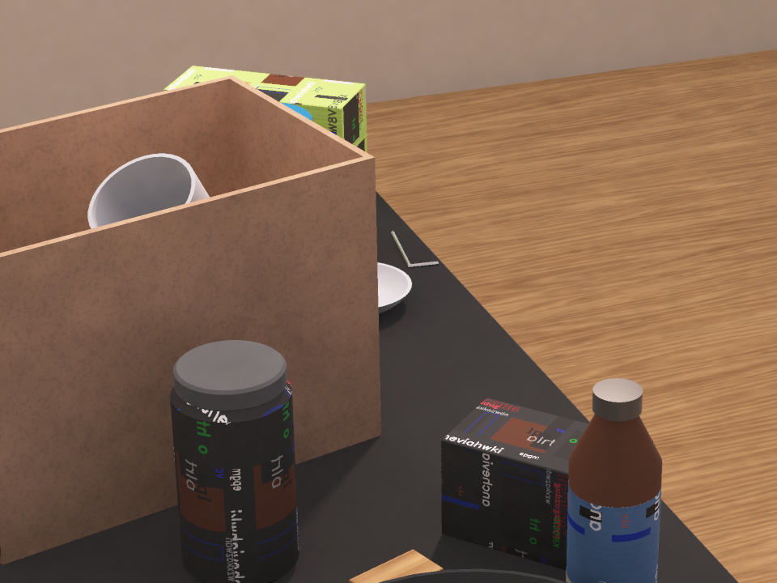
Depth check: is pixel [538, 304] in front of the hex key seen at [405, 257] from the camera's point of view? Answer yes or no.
no
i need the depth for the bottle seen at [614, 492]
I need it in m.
Somewhere near 1.27 m.
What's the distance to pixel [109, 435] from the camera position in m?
Depth: 1.41 m.
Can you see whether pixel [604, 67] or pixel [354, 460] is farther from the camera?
Probably pixel [604, 67].
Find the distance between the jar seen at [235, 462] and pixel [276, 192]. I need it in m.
Roughly 0.20 m in a straight line.
